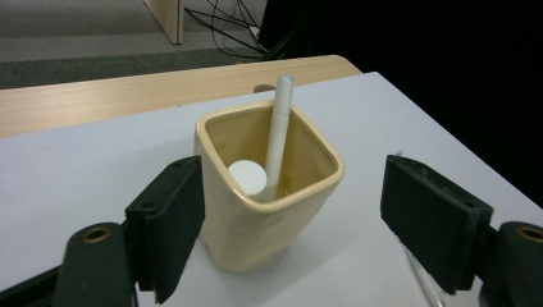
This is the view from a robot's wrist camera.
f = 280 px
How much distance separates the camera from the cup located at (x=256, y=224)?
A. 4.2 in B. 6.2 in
B
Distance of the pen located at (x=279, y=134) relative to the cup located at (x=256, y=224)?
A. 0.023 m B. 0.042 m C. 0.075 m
C
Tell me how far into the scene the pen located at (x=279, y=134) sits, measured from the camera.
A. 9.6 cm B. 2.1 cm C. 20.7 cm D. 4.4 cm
C
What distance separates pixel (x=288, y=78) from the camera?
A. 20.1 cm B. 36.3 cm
A
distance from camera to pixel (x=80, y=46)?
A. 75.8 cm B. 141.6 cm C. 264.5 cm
B
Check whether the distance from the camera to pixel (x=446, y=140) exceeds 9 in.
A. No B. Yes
B
